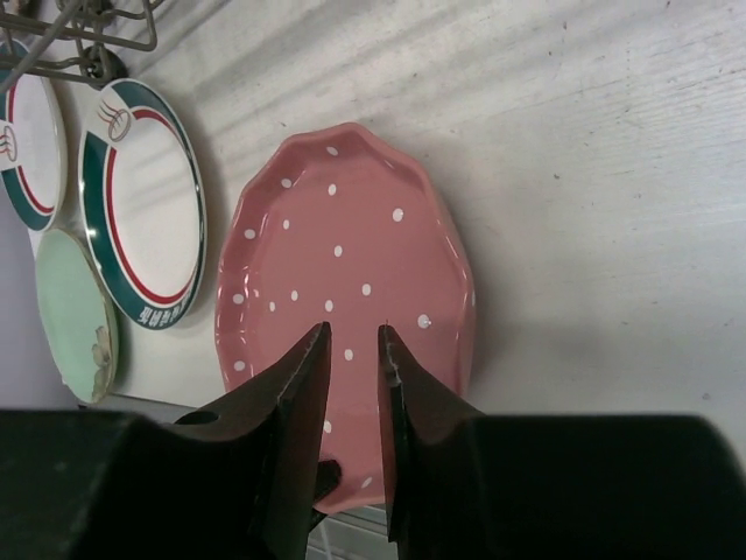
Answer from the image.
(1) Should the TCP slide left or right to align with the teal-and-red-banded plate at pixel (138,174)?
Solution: left
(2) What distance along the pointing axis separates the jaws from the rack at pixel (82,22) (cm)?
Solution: 29.4
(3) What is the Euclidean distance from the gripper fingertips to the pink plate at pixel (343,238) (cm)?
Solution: 10.9
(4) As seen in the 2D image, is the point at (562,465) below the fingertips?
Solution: Yes
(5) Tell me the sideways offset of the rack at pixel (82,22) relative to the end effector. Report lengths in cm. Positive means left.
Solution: 22.0
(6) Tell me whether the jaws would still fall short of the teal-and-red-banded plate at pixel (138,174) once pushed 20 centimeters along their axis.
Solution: Yes
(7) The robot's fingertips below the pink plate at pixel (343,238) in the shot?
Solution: Yes
